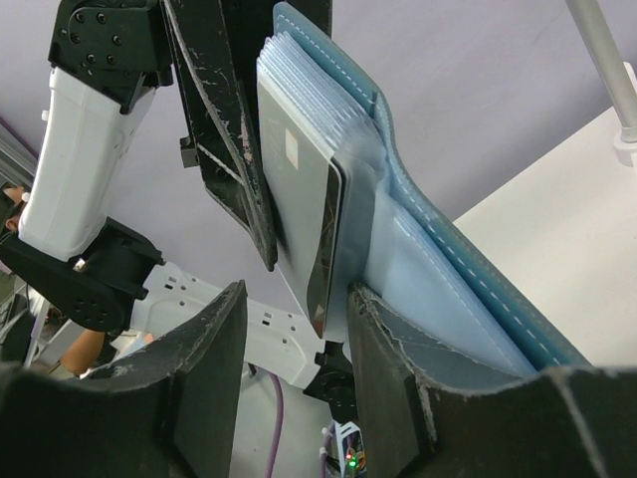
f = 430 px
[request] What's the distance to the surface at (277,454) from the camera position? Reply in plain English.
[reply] Along the camera's viewing axis, the surface at (277,454) is 61.2 cm out.
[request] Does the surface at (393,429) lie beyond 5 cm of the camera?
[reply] yep
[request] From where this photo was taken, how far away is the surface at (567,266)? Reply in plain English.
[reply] The surface at (567,266) sits 50.4 cm from the camera.
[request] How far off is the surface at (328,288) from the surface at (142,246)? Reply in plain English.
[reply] Measured in 3D, the distance from the surface at (142,246) to the surface at (328,288) is 34.1 cm.
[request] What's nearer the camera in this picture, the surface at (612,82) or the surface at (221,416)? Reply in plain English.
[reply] Between the surface at (612,82) and the surface at (221,416), the one closer to the camera is the surface at (221,416).
